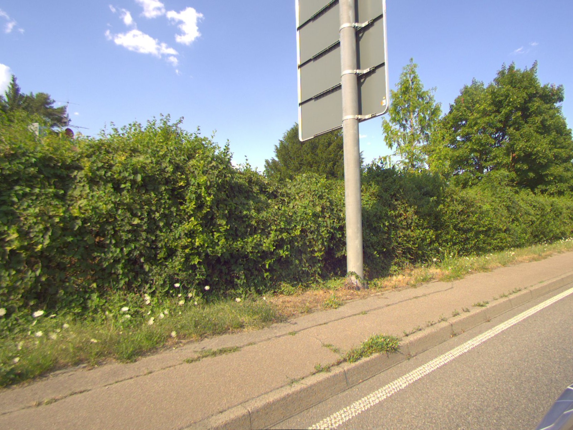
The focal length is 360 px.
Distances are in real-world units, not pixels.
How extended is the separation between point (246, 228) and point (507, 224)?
10808 millimetres

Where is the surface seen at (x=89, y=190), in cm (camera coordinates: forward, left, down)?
(450, 246, -29)

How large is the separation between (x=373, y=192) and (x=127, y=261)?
5378mm

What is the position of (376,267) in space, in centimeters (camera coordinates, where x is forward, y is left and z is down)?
(766, -195, 109)

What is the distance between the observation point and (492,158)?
71.0 ft

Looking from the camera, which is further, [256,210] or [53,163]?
[256,210]

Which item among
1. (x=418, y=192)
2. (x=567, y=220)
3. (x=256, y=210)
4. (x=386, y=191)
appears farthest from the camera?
(x=567, y=220)

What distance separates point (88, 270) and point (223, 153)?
119 inches

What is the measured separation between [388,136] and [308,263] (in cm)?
1265

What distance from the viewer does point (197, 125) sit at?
5.74 metres

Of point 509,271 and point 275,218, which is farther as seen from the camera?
point 509,271

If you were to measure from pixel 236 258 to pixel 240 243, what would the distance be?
0.73ft

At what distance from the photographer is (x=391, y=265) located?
773cm

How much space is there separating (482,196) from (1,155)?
12404 mm

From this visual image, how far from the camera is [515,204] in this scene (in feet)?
43.2

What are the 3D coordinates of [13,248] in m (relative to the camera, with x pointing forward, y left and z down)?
(3.93, 2.97, 0.35)

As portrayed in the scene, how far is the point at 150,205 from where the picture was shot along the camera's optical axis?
4789 mm

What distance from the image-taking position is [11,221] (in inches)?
156

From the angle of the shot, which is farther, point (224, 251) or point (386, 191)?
point (386, 191)

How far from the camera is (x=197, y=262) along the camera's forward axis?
193 inches

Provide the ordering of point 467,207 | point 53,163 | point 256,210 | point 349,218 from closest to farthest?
point 53,163 < point 256,210 < point 349,218 < point 467,207

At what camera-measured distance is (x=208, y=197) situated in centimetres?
530

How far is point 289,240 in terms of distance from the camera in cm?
629
